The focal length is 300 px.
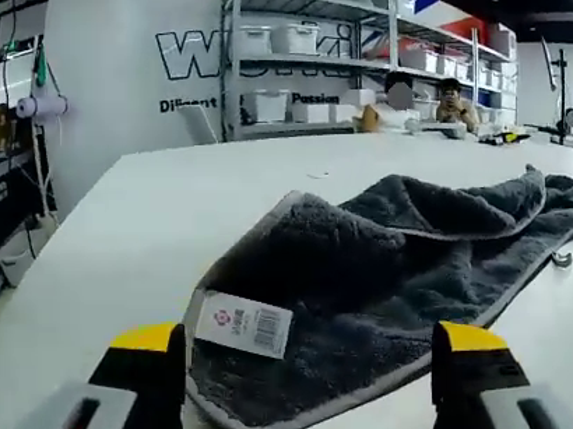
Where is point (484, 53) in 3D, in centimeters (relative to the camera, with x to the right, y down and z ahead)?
(290.8, -237.8, 318.2)

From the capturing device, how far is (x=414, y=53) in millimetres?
2676

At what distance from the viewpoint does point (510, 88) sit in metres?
3.591

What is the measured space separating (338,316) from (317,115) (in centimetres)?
240.6

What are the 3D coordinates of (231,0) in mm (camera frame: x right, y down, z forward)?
(-530, -1782, 1995)

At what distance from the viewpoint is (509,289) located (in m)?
0.186

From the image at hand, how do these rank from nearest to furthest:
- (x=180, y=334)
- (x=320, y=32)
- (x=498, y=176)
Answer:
(x=180, y=334) → (x=498, y=176) → (x=320, y=32)

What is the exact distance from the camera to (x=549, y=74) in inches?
48.67

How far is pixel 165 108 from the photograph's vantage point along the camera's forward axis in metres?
2.348

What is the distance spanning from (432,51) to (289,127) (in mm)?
2610

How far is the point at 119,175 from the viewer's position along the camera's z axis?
655 millimetres

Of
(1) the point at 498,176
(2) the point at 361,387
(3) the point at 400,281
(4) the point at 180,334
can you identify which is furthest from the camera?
(1) the point at 498,176

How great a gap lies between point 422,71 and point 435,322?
3206 millimetres

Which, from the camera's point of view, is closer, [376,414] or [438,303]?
[376,414]

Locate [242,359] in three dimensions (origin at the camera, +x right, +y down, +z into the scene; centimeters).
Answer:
(-2.6, 8.1, 15.0)

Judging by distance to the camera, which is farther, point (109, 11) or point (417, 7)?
point (417, 7)

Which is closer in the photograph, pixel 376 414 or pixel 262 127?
pixel 376 414

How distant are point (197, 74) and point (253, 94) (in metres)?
0.611

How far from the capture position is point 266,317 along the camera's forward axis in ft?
0.532

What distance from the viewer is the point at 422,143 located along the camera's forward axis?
0.973 meters

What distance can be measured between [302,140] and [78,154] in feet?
6.997

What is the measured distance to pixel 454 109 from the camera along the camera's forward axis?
2.232 m
